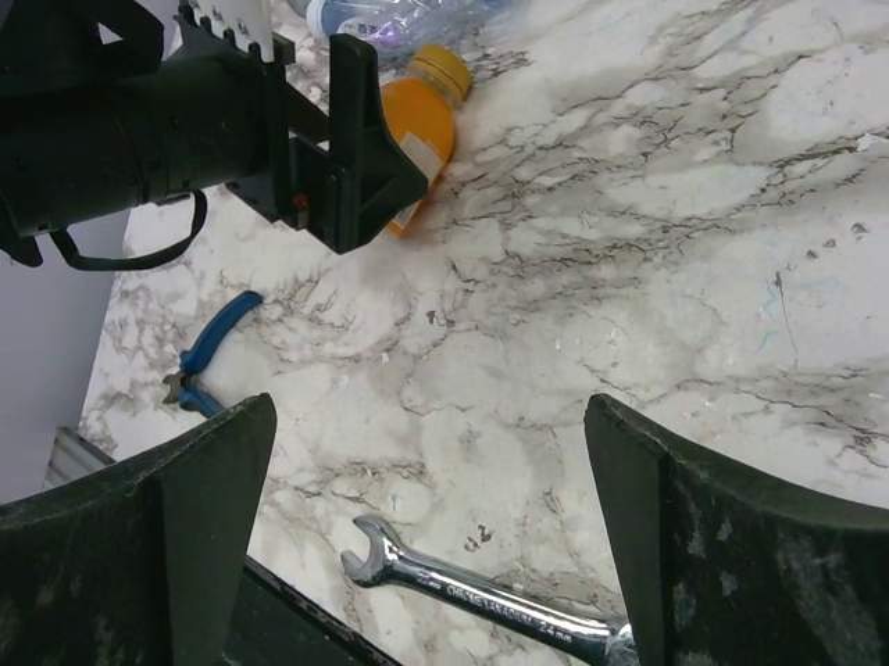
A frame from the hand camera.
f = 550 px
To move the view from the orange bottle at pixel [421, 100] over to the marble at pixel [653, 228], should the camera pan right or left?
right
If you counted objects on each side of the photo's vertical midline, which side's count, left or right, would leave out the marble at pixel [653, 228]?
left
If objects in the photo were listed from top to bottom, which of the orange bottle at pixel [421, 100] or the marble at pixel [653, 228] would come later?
the marble
